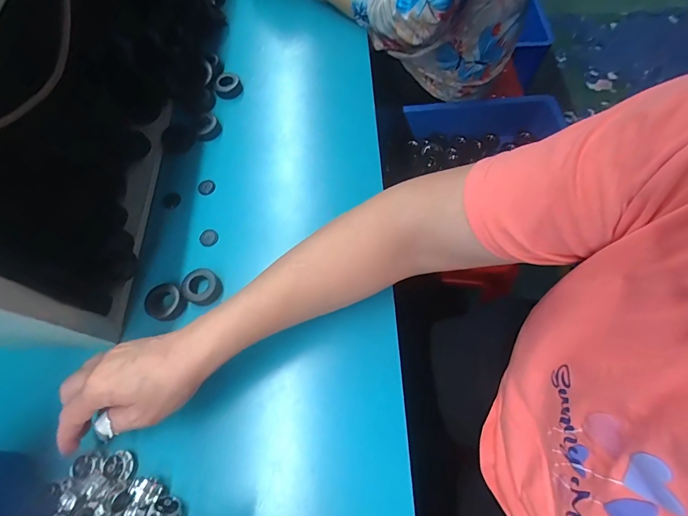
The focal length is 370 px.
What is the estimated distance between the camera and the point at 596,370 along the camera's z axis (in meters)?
0.25

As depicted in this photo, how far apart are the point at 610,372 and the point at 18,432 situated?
0.57 m

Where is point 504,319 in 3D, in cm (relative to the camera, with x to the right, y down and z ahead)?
(20.6, 7.9, 47.1)

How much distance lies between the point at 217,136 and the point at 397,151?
0.37 metres

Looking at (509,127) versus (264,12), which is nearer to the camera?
(264,12)

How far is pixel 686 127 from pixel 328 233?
0.737 feet

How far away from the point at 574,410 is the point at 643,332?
0.09 metres

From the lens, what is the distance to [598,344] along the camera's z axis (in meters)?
0.24

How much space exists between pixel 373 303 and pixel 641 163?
22.2 centimetres

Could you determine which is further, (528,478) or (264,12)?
(264,12)

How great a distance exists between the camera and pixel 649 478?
0.665 ft

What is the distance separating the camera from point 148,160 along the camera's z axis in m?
0.49

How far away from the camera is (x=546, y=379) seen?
30.5 centimetres

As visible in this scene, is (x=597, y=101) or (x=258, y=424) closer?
(x=258, y=424)

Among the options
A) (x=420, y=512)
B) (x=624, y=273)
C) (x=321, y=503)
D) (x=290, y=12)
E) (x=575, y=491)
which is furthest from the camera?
(x=290, y=12)

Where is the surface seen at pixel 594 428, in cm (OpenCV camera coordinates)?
(17.1, 11.6, 25.0)

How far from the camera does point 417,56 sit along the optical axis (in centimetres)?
73.4

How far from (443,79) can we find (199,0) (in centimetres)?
50.7

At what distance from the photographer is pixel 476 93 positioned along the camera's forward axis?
0.79 meters

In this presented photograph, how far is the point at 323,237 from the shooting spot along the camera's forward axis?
305 millimetres

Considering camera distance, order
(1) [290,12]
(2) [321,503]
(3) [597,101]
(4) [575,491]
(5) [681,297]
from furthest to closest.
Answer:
(3) [597,101], (1) [290,12], (2) [321,503], (4) [575,491], (5) [681,297]

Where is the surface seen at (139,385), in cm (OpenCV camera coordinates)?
(-15.4, 9.6, 27.6)

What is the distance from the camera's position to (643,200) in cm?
19.6
